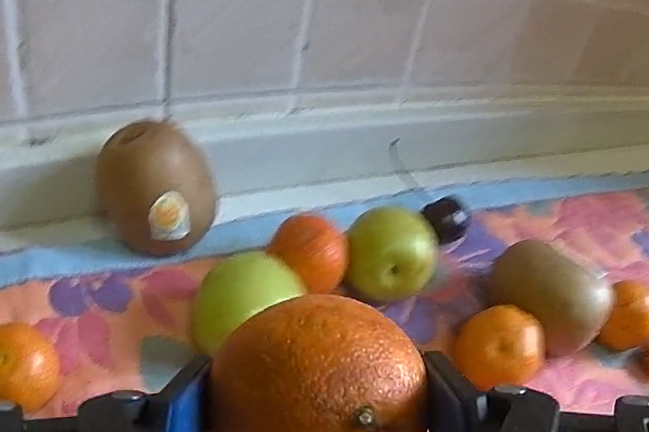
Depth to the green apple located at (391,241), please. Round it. Approximately 28 cm.
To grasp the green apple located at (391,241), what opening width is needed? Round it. Approximately 4 cm.
